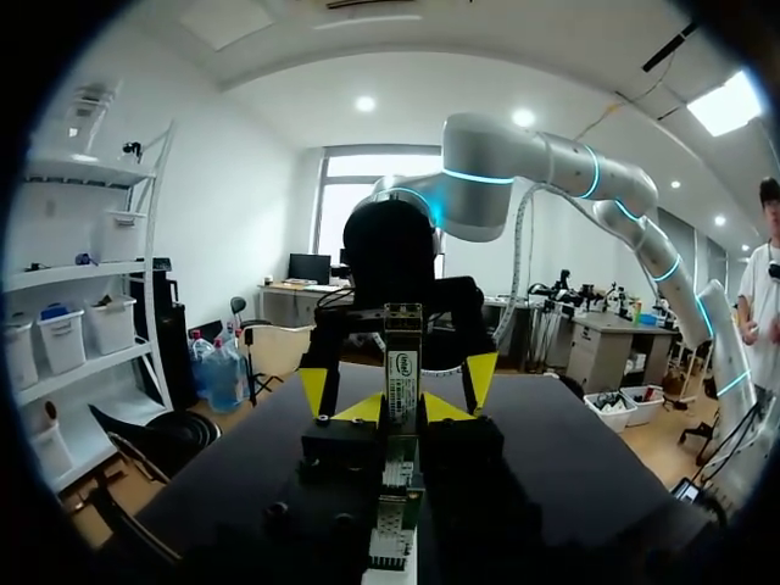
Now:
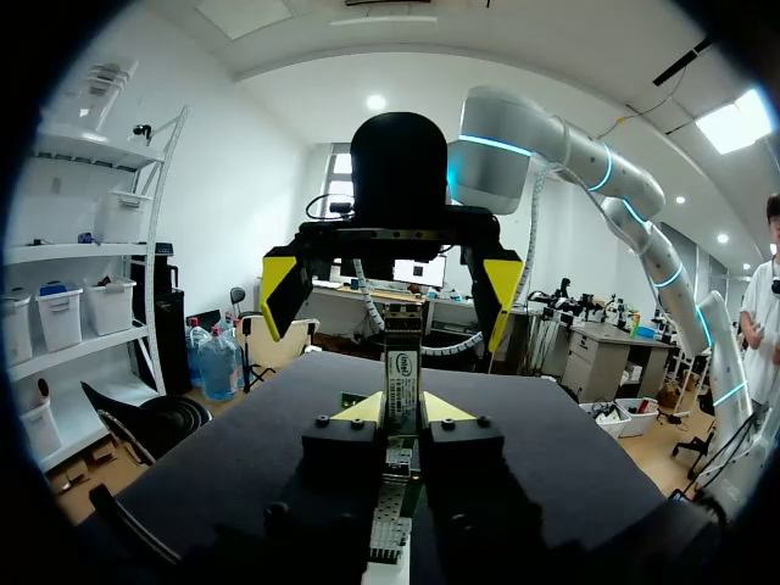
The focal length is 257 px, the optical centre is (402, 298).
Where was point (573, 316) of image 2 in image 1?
[574, 307]
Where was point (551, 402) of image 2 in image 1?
[553, 400]
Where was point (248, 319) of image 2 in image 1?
[249, 329]
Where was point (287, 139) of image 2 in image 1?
[278, 146]
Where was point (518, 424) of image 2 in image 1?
[519, 424]
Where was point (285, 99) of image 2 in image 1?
[274, 106]
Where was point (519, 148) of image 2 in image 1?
moved
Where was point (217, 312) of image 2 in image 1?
[219, 323]
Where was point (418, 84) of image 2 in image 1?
[406, 84]
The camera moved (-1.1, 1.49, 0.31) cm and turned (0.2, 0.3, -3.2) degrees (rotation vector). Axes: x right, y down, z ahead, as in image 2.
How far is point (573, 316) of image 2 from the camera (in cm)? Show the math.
Same point in image 1: (574, 307)
Lens distortion: too large to triangulate
Depth by eye ≈ 177.7 cm
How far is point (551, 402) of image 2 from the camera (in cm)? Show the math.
Same point in image 1: (553, 400)
Lens distortion: too large to triangulate
Depth by eye ≈ 48.1 cm
